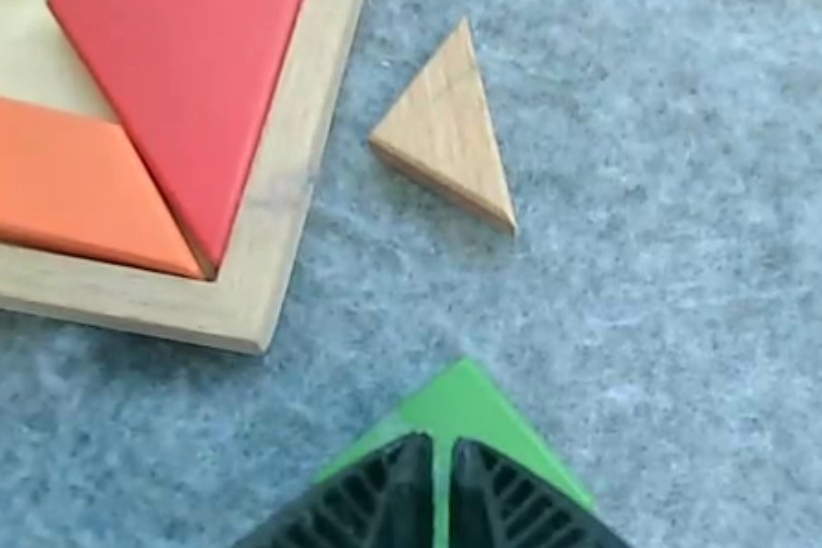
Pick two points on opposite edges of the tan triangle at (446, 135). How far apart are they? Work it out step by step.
Actual size ~ 2.3 cm
Endpoints: (376, 153), (492, 125)
Size in the image = sqrt((492 - 376)**2 + (153 - 125)**2) = 119 px
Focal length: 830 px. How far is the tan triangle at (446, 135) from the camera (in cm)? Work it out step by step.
Distance from the camera = focal length * actual size / size in the image = 830 * 2.3 / 119 = 16.0 cm
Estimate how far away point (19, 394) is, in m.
0.149
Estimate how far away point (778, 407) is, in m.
0.158
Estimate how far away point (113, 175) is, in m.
0.152
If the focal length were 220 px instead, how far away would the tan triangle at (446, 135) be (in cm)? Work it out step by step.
Distance from the camera = focal length * actual size / size in the image = 220 * 2.3 / 119 = 4.3 cm
